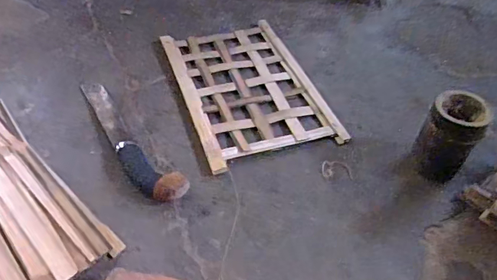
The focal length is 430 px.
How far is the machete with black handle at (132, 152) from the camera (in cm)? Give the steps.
Opposite edges: (80, 86), (182, 197)
Actual span ~ 24.5 cm
Span in pixels = sqrt((182 - 80)**2 + (197 - 86)**2) = 151 px
Depth = focal length * actual span / span in pixels = 430 * 24.5 / 151 = 69.8 cm
